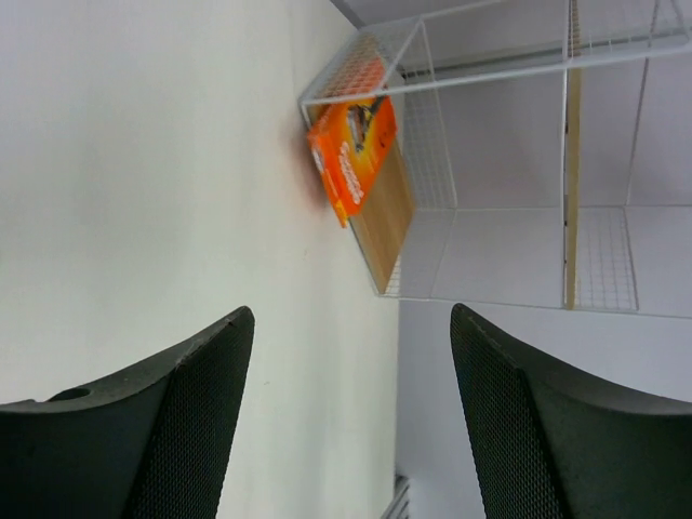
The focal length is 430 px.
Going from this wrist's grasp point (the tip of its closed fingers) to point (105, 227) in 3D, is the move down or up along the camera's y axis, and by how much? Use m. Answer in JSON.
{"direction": "up", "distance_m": 0.038}

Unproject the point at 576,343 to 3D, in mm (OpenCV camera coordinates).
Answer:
(345, 126, 646)

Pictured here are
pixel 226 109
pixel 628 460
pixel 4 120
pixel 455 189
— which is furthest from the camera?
pixel 455 189

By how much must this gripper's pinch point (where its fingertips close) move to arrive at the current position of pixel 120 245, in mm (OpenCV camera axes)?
(-136, -28, 101)

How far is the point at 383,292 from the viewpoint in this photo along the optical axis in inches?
23.90

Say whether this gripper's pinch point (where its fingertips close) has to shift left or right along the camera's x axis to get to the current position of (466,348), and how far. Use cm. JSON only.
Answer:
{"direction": "right", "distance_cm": 3.6}

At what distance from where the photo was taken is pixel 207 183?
31.1 centimetres

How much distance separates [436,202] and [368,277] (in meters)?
0.220

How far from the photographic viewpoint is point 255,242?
0.365 metres

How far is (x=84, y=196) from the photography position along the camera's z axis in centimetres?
23.0

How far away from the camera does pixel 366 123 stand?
1.538 ft

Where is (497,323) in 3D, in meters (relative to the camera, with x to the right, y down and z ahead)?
(0.238, 0.102, 0.692)

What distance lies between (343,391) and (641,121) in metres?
0.555

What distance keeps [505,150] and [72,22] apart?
2.030ft

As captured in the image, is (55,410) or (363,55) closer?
(55,410)

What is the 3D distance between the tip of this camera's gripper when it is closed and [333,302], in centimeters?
35.0

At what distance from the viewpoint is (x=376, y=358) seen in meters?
0.628

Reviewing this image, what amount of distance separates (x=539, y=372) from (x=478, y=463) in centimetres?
4.4

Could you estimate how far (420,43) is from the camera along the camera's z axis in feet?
2.130

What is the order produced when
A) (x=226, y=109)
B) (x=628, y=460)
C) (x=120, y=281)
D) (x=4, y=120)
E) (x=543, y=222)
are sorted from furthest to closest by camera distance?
(x=543, y=222) → (x=226, y=109) → (x=120, y=281) → (x=4, y=120) → (x=628, y=460)

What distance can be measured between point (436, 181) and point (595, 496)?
68.6 cm

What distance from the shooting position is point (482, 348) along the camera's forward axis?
10.9 cm

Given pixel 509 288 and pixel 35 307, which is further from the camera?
pixel 509 288

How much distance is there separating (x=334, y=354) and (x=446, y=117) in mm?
457

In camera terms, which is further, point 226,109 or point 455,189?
point 455,189

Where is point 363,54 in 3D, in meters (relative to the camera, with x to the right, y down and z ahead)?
(0.013, -0.234, 0.476)

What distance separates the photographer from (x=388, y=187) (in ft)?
1.986
